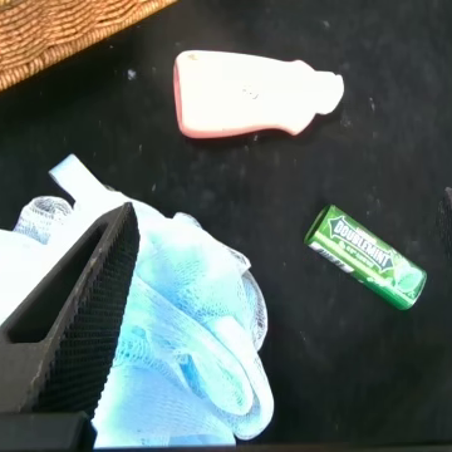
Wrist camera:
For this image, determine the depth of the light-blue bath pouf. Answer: 5.3 inches
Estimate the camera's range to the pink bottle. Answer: 9.8 inches
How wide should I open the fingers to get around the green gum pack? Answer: 1.2 inches
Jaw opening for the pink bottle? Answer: 1.8 inches
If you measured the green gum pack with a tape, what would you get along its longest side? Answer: 3.3 inches
